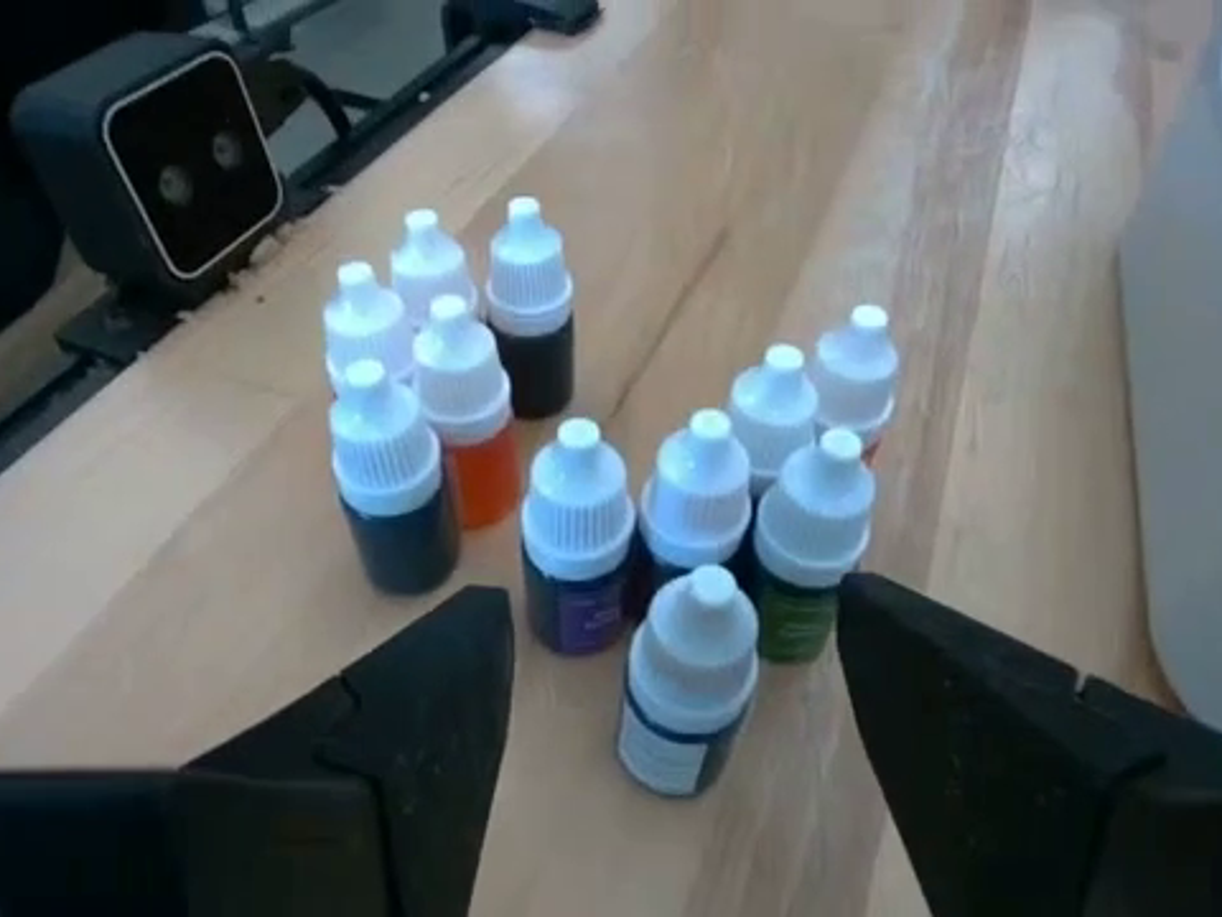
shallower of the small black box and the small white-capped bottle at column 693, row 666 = the small white-capped bottle
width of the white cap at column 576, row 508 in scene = 0.6 inches
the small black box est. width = 2.0 inches
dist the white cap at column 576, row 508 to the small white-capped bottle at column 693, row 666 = 1.1 inches
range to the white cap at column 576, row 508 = 4.7 inches
